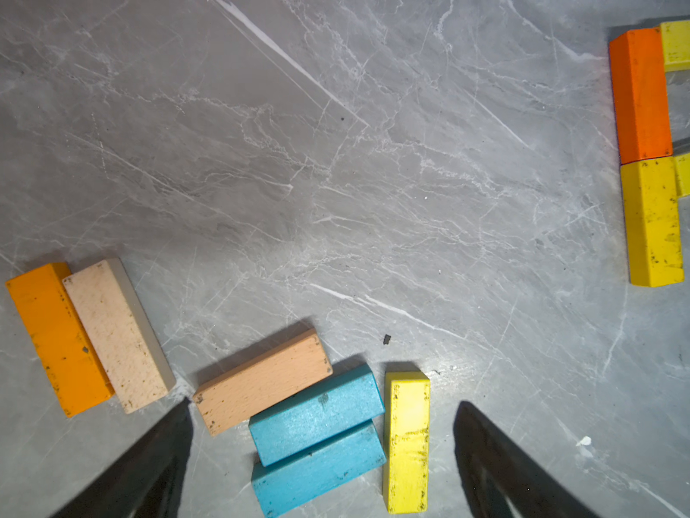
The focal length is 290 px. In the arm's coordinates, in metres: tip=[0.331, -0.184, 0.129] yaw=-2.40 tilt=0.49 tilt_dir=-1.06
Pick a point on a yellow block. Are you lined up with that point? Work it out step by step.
Yellow block: at (408, 385)
Where the gripper would land: (308, 336)
Offset right in the picture: about 0.069 m
Offset up in the picture: about -0.035 m
Picture right, in the arm's axes = (cos(yaw), sin(yaw)) = (cos(-2.40), sin(-2.40)) = (-0.737, -0.675)
Picture up, in the arm's axes = (-sin(yaw), cos(yaw)) = (0.675, -0.737)
Move = offset right * picture right + offset up * picture up = 0.069 * (-0.737, -0.675) + (-0.035) * (0.675, -0.737) = (-0.074, -0.021) m
Target = tip + move = (0.331, -0.184) + (-0.074, -0.021) = (0.257, -0.205) m
Distance to move = sqrt((-0.074)^2 + (-0.021)^2) = 0.077 m
Lined up (within 0.02 m)? 0.077 >= 0.02, so no
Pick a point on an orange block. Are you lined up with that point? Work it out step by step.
Orange block: at (65, 351)
Where the gripper would land: (308, 336)
Offset right in the picture: about -0.149 m
Offset up in the picture: about -0.004 m
Picture right, in the arm's axes = (cos(yaw), sin(yaw)) = (cos(-2.40), sin(-2.40)) = (-0.737, -0.675)
Picture up, in the arm's axes = (-sin(yaw), cos(yaw)) = (0.675, -0.737)
Move = offset right * picture right + offset up * picture up = -0.149 * (-0.737, -0.675) + (-0.004) * (0.675, -0.737) = (0.107, 0.104) m
Target = tip + move = (0.331, -0.184) + (0.107, 0.104) = (0.438, -0.080) m
Distance to move = sqrt(0.107^2 + 0.104^2) = 0.149 m
Lined up (within 0.02 m)? 0.149 >= 0.02, so no
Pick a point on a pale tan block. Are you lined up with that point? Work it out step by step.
Pale tan block: at (100, 288)
Where the gripper would land: (308, 336)
Offset right in the picture: about -0.129 m
Offset up in the picture: about 0.031 m
Picture right, in the arm's axes = (cos(yaw), sin(yaw)) = (cos(-2.40), sin(-2.40)) = (-0.737, -0.675)
Picture up, in the arm's axes = (-sin(yaw), cos(yaw)) = (0.675, -0.737)
Move = offset right * picture right + offset up * picture up = -0.129 * (-0.737, -0.675) + 0.031 * (0.675, -0.737) = (0.116, 0.064) m
Target = tip + move = (0.331, -0.184) + (0.116, 0.064) = (0.447, -0.120) m
Distance to move = sqrt(0.116^2 + 0.064^2) = 0.132 m
Lined up (within 0.02 m)? 0.132 >= 0.02, so no
